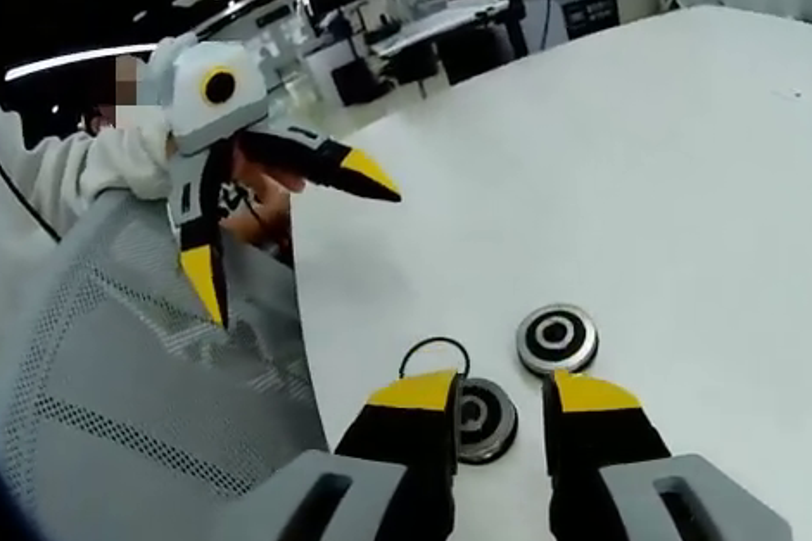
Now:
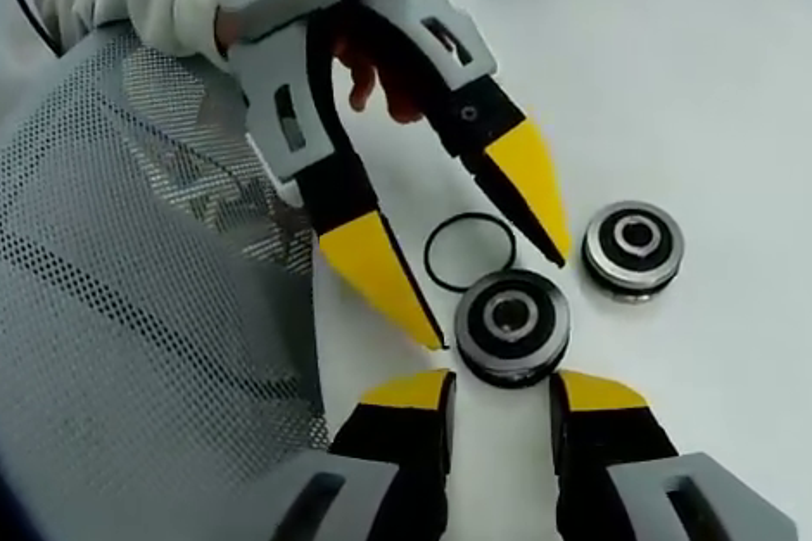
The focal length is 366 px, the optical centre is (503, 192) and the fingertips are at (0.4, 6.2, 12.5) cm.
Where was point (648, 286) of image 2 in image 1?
[573, 367]
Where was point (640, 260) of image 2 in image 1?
[561, 351]
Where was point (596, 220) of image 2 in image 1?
[523, 326]
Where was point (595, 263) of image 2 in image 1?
[527, 362]
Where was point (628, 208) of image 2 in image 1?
[546, 312]
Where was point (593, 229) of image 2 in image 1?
[521, 334]
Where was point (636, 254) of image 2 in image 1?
[557, 348]
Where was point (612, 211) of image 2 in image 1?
[534, 317]
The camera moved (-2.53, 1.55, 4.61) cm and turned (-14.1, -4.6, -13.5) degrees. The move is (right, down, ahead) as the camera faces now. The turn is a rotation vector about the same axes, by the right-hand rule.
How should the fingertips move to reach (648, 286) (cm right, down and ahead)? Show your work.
Same point in image 1: (573, 367)
Lens distortion: too large to triangulate
Depth: about 13.1 cm
Right of the camera: about 5.6 cm
Down from the camera: about 3.6 cm
From the fingertips = (right, down, depth) - fingertips = (5.6, 3.6, 13.1) - (0.4, 6.2, 12.5) = (5.2, -2.6, 0.6) cm
Between the fingers? no
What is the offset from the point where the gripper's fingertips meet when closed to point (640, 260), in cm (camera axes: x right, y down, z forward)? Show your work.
Same point in image 1: (561, 351)
Lens distortion: too large to triangulate
Depth: about 13.4 cm
Right of the camera: about 5.3 cm
Down from the camera: about 2.6 cm
From the fingertips = (right, down, depth) - fingertips = (5.3, 2.6, 13.4) - (0.4, 6.2, 12.5) = (4.9, -3.6, 0.9) cm
Between the fingers? no
